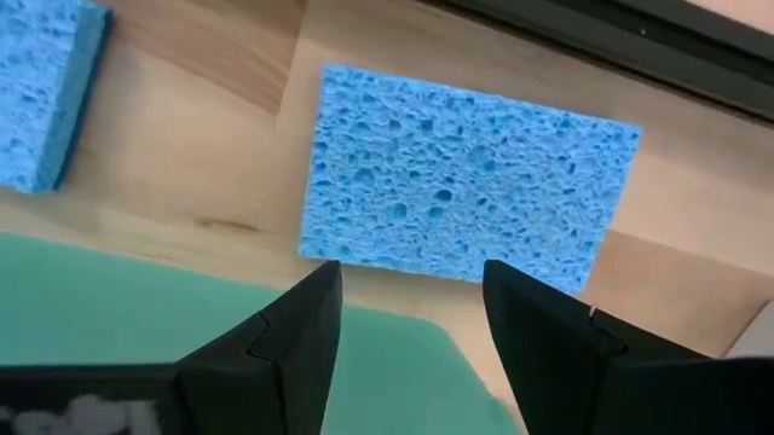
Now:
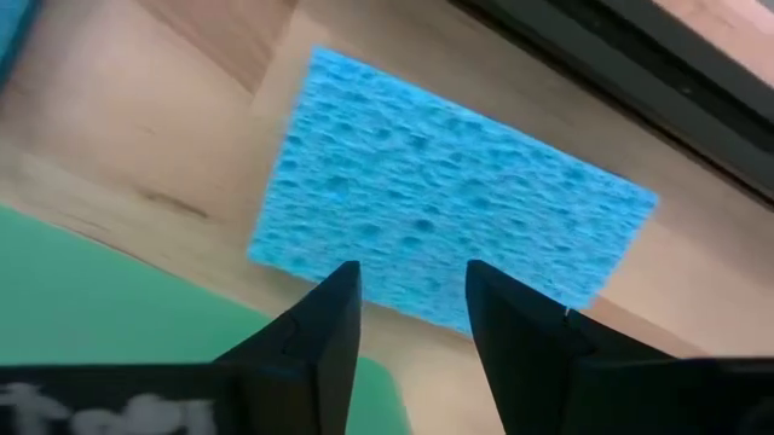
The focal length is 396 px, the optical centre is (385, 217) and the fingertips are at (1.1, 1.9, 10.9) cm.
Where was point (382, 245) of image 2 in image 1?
[412, 220]
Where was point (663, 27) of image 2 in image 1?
out of view
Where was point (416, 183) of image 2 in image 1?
[429, 159]
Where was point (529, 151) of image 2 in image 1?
[519, 112]
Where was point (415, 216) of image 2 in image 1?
[435, 189]
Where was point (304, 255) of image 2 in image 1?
[346, 243]
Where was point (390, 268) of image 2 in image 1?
[422, 240]
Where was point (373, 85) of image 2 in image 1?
[376, 85]
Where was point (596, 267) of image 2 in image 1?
[602, 201]
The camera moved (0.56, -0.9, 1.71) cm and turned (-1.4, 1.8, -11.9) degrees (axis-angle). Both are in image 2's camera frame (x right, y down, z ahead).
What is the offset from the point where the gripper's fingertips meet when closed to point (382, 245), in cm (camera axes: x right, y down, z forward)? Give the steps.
In image 1: (412, 220)
Lens distortion: small
Corrected for the turn = (412, 220) rotated by (1.4, -1.8, 11.9) degrees = (399, 215)
Parallax in y = 215 - 245 = -30 px
Pixels from centre = 215 - 217 = -2 px
Depth = (focal length × move down - pixels from centre × move ahead) / parallax = (396 × (-0.9) - (-2) × 1.71) / (-30) = (-356.4 - (-3.42)) / (-30) = -352.98 / (-30) = 11.8 cm
Right of the camera = (x - centre x) × depth / focal length = (382 - 385) × 11.8 / 396 = -0.1 cm
Down from the camera = (y - centre y) × depth / focal length = (245 - 217) × 11.8 / 396 = 0.8 cm
Offset = (right, down, depth) - fingertips = (-0.1, 0.8, 11.8) - (1.1, 1.9, 10.9) = (-1.2, -1.1, 0.9) cm
Between the fingers? maybe
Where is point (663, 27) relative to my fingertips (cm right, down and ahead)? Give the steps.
In image 1: out of view, so can't triangulate
Depth ≈ 9.5 cm
Right of the camera = (x - centre x) × depth / focal length = (663 - 385) × 9.5 / 396 = 6.7 cm
Down from the camera = (y - centre y) × depth / focal length = (27 - 217) × 9.5 / 396 = -4.6 cm
Offset = (right, down, depth) - fingertips = (6.7, -4.6, 9.5) - (1.1, 1.9, 10.9) = (5.6, -6.5, -1.4) cm
Between the fingers? no
